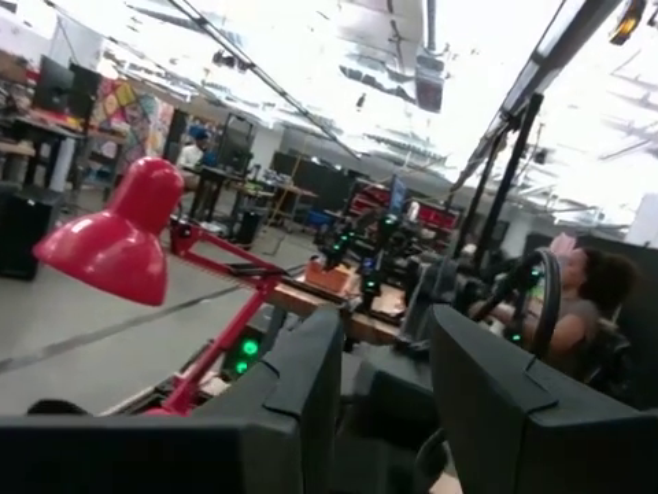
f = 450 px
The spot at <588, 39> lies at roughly 2.16 meters from the camera.
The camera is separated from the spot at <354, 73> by 5.64 meters.
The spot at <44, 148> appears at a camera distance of 3.95 meters.
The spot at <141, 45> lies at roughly 5.75 meters from the camera.
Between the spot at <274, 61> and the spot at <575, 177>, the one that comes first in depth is the spot at <575, 177>.
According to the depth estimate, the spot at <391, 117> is 5.70 meters from the camera.
